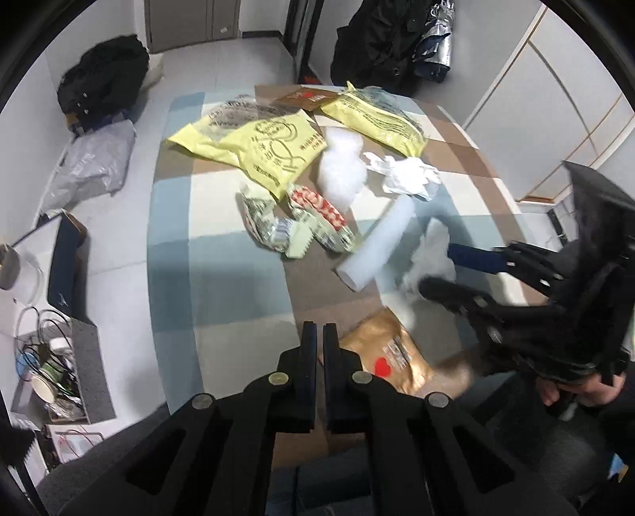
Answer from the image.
Prompt: How far does the spot at pixel x=113, y=217 lie from the point of view of this shot (metres)? Number only.
Response: 0.548

Prompt: How far does the camera sit from the spot at pixel x=159, y=367 (metres)? Number only.
Response: 0.116

Prompt: Of the spot at pixel x=260, y=316 and the spot at pixel x=309, y=97, which one is farther from the camera?
Response: spot at pixel x=309, y=97

